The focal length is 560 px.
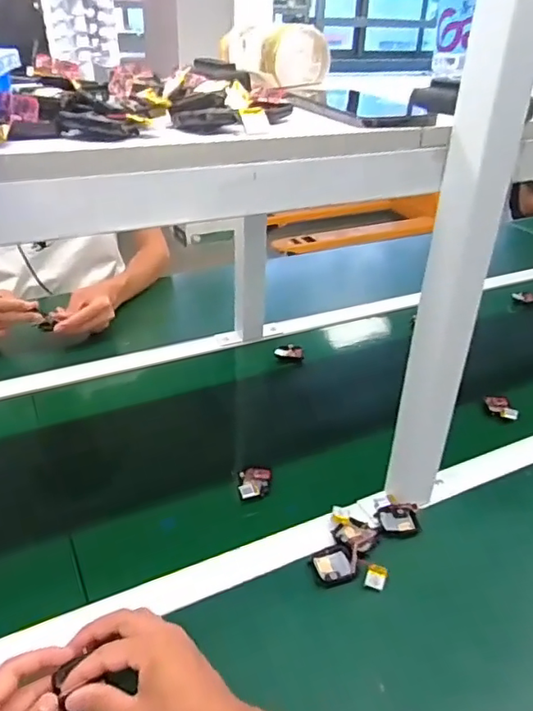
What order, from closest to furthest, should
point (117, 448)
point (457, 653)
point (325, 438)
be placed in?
1. point (457, 653)
2. point (325, 438)
3. point (117, 448)

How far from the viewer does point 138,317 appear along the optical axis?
3.519 ft

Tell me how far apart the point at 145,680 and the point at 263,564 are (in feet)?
0.687

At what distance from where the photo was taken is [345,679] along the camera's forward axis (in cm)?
54.0

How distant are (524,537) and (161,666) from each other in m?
0.403

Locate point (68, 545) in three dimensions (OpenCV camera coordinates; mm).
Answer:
(-210, 201, 594)

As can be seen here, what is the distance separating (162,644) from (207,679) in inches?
1.61

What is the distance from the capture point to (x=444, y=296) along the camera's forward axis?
51.9 cm

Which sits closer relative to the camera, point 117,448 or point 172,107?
point 172,107

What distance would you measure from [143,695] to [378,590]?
252 millimetres

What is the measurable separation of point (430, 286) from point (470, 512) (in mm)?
263

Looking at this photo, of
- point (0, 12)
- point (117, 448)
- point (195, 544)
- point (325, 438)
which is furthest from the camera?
point (117, 448)

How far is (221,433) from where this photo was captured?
134.0 centimetres

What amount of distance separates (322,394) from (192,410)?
0.447 meters

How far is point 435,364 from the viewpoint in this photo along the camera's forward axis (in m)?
0.555

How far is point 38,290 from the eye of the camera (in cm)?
111.7

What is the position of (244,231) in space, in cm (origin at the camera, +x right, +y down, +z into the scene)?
(-3.4, -19.2, 86.6)

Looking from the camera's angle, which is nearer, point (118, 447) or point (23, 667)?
point (23, 667)

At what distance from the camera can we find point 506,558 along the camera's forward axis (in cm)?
58.3

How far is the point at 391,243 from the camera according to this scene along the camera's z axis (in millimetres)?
987

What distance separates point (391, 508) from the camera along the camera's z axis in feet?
2.062

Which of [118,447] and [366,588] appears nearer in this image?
[366,588]

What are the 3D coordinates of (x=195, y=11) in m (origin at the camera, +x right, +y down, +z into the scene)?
(-0.292, -1.412, 2.307)
